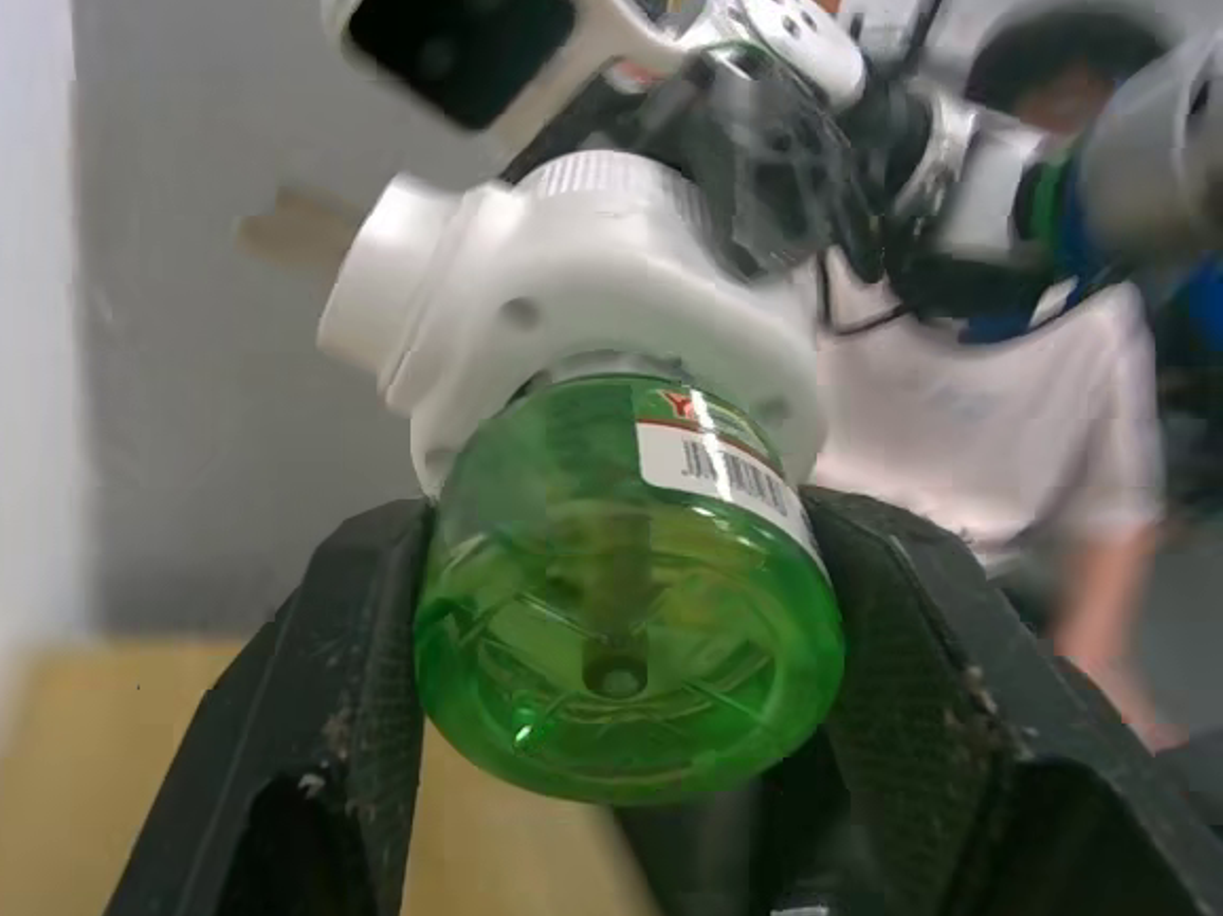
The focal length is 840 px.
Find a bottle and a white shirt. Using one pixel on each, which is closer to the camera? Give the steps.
Bottle: pixel (621, 603), depth ≈ 7.8 cm
White shirt: pixel (1012, 413), depth ≈ 93.5 cm
Depths: 7.8 < 93.5
Answer: bottle
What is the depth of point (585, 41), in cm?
17.4
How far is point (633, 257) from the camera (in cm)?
10.1
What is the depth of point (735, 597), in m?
0.077
